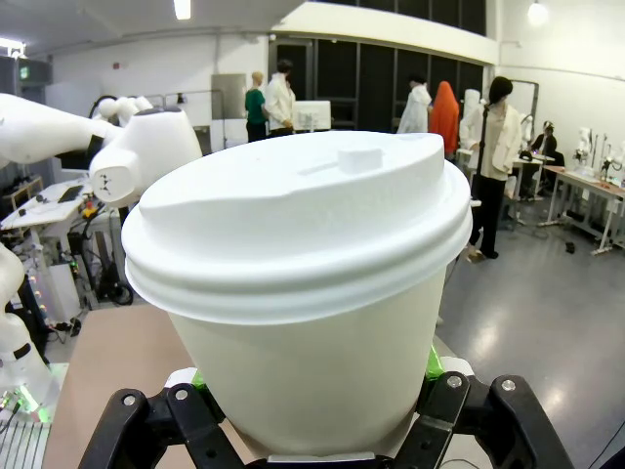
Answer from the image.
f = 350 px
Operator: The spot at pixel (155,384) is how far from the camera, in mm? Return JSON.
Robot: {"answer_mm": 668}
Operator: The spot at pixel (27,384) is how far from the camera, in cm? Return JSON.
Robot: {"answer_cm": 64.5}
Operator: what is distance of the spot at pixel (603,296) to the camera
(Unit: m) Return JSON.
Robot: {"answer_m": 2.500}
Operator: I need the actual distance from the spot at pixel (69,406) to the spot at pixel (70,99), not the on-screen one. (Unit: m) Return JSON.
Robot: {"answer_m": 6.023}
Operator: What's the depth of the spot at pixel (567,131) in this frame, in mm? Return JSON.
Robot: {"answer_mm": 5247}
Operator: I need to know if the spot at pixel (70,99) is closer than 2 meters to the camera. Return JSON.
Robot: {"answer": false}
